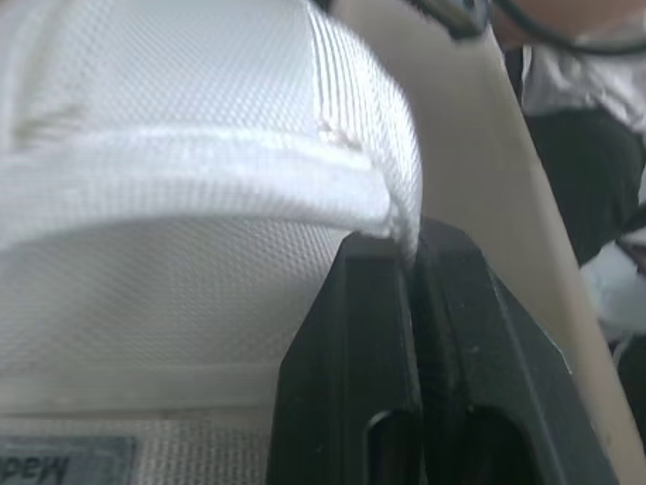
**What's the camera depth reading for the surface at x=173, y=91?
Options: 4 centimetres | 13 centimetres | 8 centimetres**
8 centimetres

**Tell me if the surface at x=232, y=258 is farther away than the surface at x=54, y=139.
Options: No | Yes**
Yes

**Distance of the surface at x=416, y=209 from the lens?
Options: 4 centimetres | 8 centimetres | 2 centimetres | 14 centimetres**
8 centimetres

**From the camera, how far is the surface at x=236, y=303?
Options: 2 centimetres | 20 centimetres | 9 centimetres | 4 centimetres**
9 centimetres

